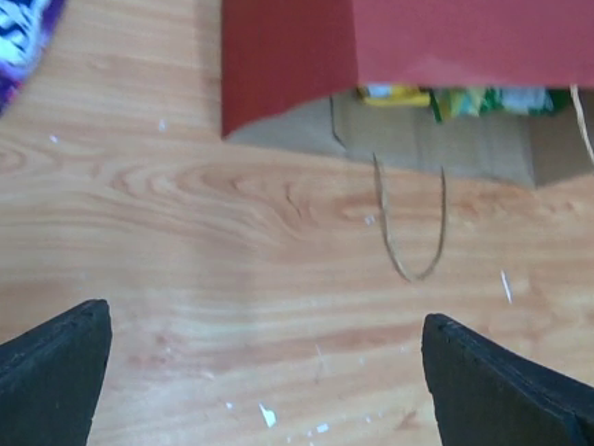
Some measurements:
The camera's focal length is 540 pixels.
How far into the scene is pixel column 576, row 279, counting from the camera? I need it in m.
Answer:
roughly 0.530 m
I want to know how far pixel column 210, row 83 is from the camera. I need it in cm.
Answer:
roughly 35.2 cm
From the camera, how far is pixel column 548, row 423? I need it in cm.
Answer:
roughly 8.3 cm
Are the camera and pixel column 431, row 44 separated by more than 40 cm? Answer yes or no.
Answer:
no
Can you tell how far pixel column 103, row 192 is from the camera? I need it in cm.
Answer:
roughly 30.1 cm
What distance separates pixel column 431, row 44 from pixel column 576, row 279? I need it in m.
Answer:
roughly 0.354 m
